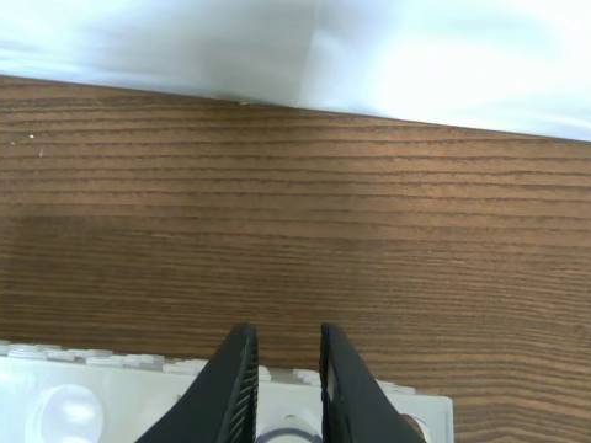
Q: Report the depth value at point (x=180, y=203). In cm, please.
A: 21.5
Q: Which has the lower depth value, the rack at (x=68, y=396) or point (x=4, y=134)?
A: rack at (x=68, y=396)
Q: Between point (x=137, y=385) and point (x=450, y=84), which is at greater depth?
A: point (x=450, y=84)
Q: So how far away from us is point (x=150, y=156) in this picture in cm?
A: 22.2
